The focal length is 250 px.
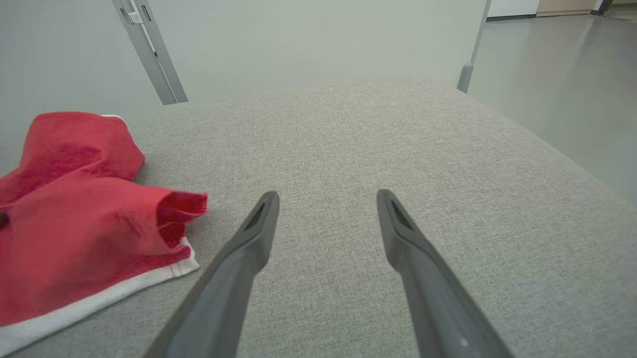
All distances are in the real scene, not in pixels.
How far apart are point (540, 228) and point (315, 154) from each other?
20.0 cm

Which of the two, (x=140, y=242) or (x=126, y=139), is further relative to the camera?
(x=126, y=139)

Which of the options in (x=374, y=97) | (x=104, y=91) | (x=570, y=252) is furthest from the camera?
(x=104, y=91)

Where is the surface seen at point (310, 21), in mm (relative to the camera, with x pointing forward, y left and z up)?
(680, 21, 439)

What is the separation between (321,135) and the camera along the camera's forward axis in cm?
28.8

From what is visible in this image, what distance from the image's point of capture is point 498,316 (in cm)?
14.4

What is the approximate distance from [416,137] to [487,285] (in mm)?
167

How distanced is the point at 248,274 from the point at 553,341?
0.178m

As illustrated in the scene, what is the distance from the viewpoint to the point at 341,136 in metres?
0.284

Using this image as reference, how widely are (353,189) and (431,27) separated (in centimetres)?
80.2

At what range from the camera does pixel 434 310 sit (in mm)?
61

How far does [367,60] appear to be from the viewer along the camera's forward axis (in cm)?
78.5

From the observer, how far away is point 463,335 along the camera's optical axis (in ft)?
0.176

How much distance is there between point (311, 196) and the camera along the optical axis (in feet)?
0.714

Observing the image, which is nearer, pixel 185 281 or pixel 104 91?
pixel 185 281

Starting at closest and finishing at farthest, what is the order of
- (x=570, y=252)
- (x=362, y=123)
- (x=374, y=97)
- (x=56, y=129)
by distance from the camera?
(x=570, y=252) → (x=56, y=129) → (x=362, y=123) → (x=374, y=97)

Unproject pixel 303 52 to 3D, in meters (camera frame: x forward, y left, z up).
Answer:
(0.727, 0.044, 0.373)

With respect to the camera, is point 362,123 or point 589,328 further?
point 362,123

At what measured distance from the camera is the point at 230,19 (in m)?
0.635

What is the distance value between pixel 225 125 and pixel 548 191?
1.159 ft

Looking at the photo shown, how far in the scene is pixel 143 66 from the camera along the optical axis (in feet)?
2.160

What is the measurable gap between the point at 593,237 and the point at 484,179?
8.5cm

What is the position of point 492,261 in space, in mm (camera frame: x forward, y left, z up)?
(167, -120, -57)
